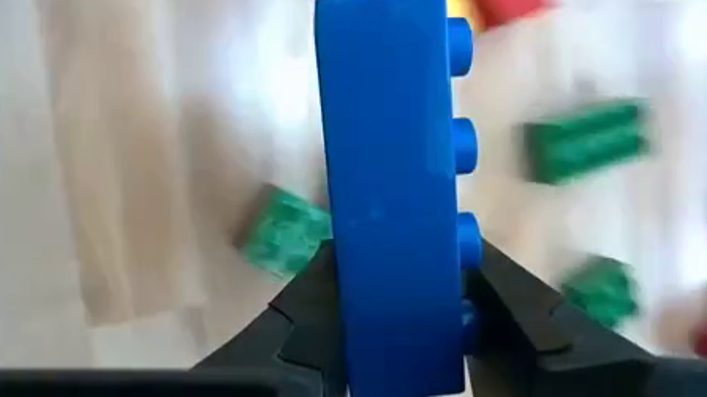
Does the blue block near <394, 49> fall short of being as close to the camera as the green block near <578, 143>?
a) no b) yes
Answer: a
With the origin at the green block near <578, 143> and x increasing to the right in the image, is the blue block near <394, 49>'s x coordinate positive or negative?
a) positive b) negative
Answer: b
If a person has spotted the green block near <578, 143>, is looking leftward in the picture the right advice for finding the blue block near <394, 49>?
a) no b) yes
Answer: b
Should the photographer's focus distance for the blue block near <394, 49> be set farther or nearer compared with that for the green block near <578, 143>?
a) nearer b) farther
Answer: a
